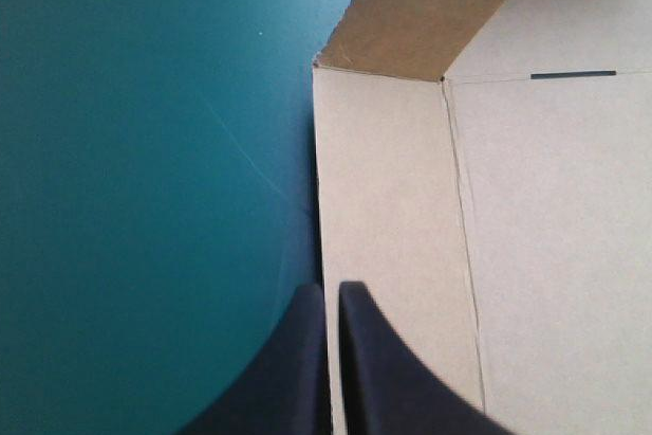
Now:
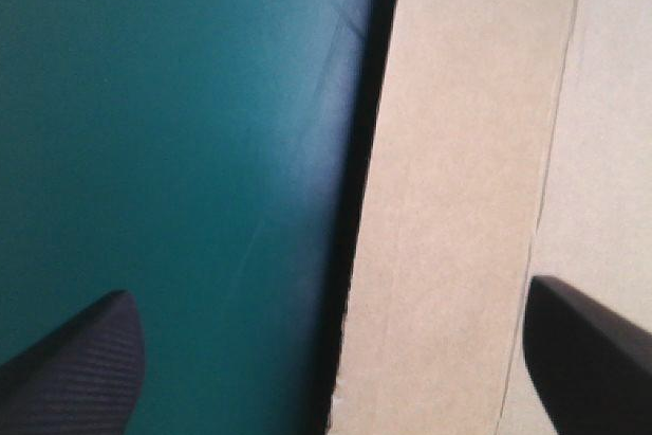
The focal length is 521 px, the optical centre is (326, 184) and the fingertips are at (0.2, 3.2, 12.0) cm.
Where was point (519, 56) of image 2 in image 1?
[421, 203]
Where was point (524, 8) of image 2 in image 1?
[417, 171]
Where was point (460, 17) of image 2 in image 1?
[367, 190]
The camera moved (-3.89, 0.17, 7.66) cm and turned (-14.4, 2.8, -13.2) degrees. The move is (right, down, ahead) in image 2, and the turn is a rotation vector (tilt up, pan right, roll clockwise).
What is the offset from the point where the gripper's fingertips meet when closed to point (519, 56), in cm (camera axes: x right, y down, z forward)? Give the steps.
In image 1: (421, 203)
Lens distortion: small
With the camera's turn undone = (421, 203) rotated by (14.4, -2.8, 13.2) degrees = (405, 91)
Shift in x = 405 − 519 = -114 px
Pixels from centre = 405 − 326 = 79 px
Depth = (focal length × move right − pixels from centre × move ahead) / shift = (521 × (-3.89) − 79 × 7.66) / (-114) = (-2026.69 − 605.14) / (-114) = -2631.83 / (-114) = 23.1 cm
Right of the camera = (x − centre x) × depth / focal length = (519 − 326) × 23.1 / 521 = 8.6 cm
Down from the camera = (y − centre y) × depth / focal length = (56 − 184) × 23.1 / 521 = -5.7 cm
Offset = (right, down, depth) − fingertips = (8.6, -5.7, 23.1) − (0.2, 3.2, 12.0) = (8.4, -8.9, 11.1) cm
Between the fingers? no
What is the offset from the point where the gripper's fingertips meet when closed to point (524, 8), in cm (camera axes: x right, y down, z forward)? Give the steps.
In image 1: (417, 171)
Lens distortion: small
With the camera's turn undone = (417, 171) rotated by (14.4, -2.8, 13.2) degrees = (410, 57)
Shift in x = 410 − 524 = -114 px
Pixels from centre = 410 − 326 = 84 px
Depth = (focal length × move right − pixels from centre × move ahead) / shift = (521 × (-3.89) − 84 × 7.66) / (-114) = (-2026.69 − 643.44) / (-114) = -2670.13 / (-114) = 23.4 cm
Right of the camera = (x − centre x) × depth / focal length = (524 − 326) × 23.4 / 521 = 8.9 cm
Down from the camera = (y − centre y) × depth / focal length = (8 − 184) × 23.4 / 521 = -7.9 cm
Offset = (right, down, depth) − fingertips = (8.9, -7.9, 23.4) − (0.2, 3.2, 12.0) = (8.7, -11.1, 11.4) cm
Between the fingers? no
